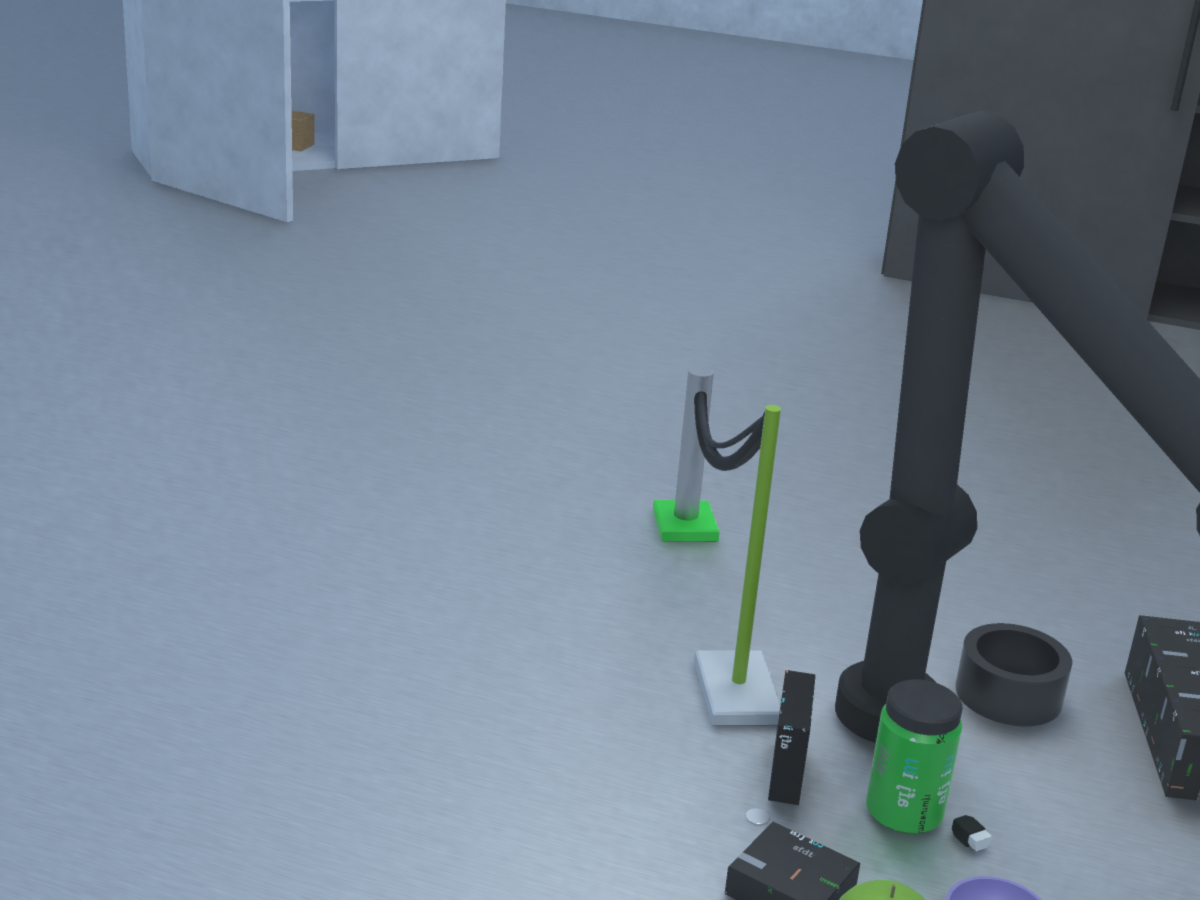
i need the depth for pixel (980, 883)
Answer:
About 126cm
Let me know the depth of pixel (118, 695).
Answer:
About 143cm
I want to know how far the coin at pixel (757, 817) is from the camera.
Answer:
About 134cm
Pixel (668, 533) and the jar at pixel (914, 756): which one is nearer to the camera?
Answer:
The jar at pixel (914, 756)
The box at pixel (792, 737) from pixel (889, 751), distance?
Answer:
About 8cm
